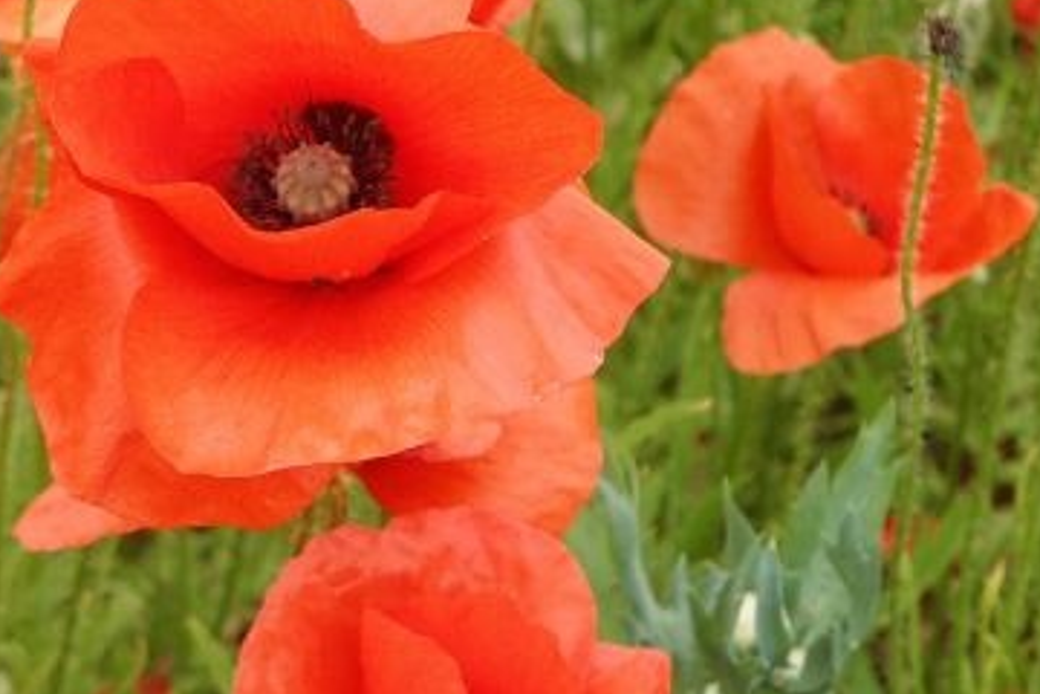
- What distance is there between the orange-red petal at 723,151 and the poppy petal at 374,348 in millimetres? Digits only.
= 237
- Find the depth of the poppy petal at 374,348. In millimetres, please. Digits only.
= 525
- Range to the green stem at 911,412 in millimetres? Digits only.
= 668
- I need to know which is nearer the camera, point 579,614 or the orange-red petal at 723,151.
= point 579,614
